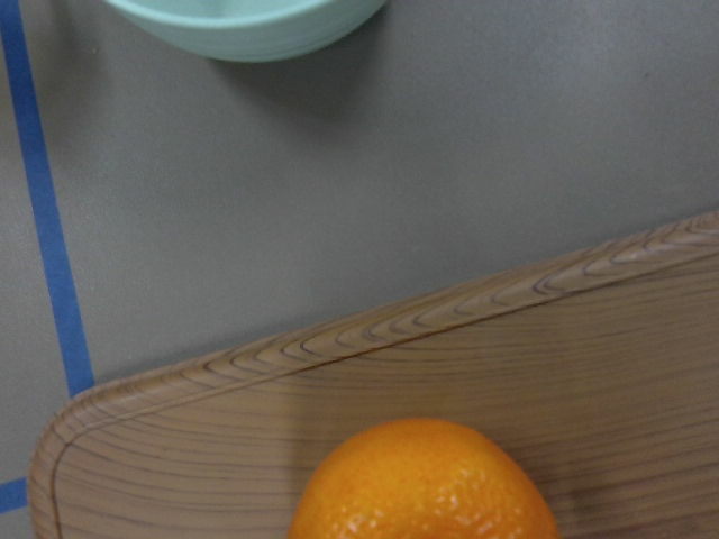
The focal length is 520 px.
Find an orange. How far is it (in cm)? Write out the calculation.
Position in the image: (408, 477)
Endpoints: (310, 478), (528, 478)
Size in the image = 528 - 310 = 218 px
Real size ≈ 5.7 cm
Depth = focal length × real size / size in the image = 520 × 5.7 / 218 = 13.6 cm
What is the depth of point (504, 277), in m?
0.181
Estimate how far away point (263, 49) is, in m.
0.170
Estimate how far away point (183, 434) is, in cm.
17.6
